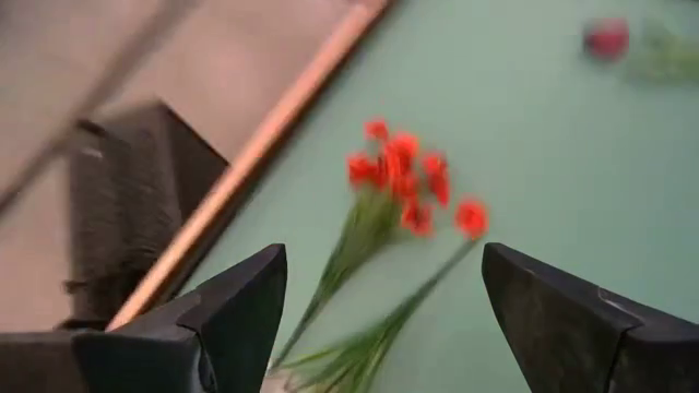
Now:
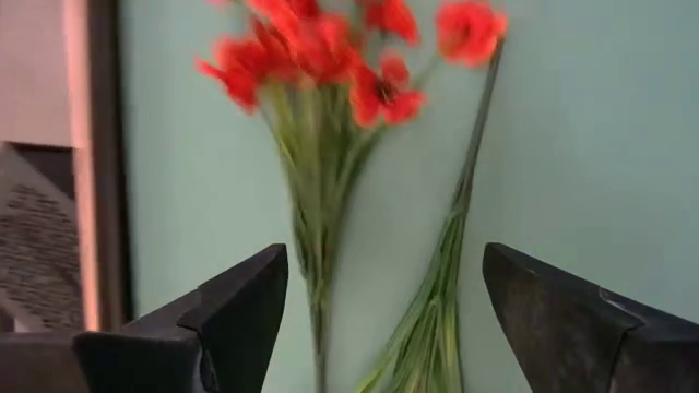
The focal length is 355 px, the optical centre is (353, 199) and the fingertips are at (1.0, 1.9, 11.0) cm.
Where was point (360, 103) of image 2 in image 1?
[404, 216]
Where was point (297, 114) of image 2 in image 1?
[371, 203]
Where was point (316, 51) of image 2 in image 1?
[399, 183]
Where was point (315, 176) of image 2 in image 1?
[359, 239]
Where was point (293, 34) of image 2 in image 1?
[393, 171]
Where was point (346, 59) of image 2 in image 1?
[411, 194]
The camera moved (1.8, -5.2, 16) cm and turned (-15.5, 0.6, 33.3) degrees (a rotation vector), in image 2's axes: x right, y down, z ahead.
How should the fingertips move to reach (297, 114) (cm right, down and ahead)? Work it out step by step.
In image 1: (371, 203)
Lens distortion: small
Without the rotation = (371, 203) rotated by (15.5, -0.6, -33.3) degrees = (339, 100)
Parallax in x = 339 − 297 = 42 px
Pixels from centre = 339 − 353 = -14 px
Depth = (focal length × move right − pixels from centre × move ahead) ÷ parallax = (355 × 1.8 − (-14) × 16) ÷ 42 = (639 − (-224)) ÷ 42 = 863 ÷ 42 = 20.5 cm
Right of the camera = (x − centre x) × depth ÷ focal length = (297 − 353) × 20.5 ÷ 355 = -3.2 cm
Down from the camera = (y − centre y) × depth ÷ focal length = (114 − 199) × 20.5 ÷ 355 = -4.9 cm
From the fingertips = (right, down, depth) − fingertips = (-3.2, -4.9, 20.5) − (1.0, 1.9, 11.0) = (-4.2, -6.8, 9.5) cm
Would closing now pinch that exact spot? no
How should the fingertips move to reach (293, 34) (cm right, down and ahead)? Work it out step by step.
In image 1: (393, 171)
Lens distortion: small
Without the rotation = (393, 171) rotated by (15.5, -0.6, -33.3) degrees = (340, 57)
Parallax in x = 340 − 293 = 47 px
Pixels from centre = 340 − 353 = -13 px
Depth = (focal length × move right − pixels from centre × move ahead) ÷ parallax = (355 × 1.8 − (-13) × 16) ÷ 47 = (639 − (-208)) ÷ 47 = 847 ÷ 47 = 18.0 cm
Right of the camera = (x − centre x) × depth ÷ focal length = (293 − 353) × 18.0 ÷ 355 = -3.0 cm
Down from the camera = (y − centre y) × depth ÷ focal length = (34 − 199) × 18.0 ÷ 355 = -8.4 cm
From the fingertips = (right, down, depth) − fingertips = (-3.0, -8.4, 18.0) − (1.0, 1.9, 11.0) = (-4.0, -10.3, 7.0) cm
Would closing now pinch that exact spot? no
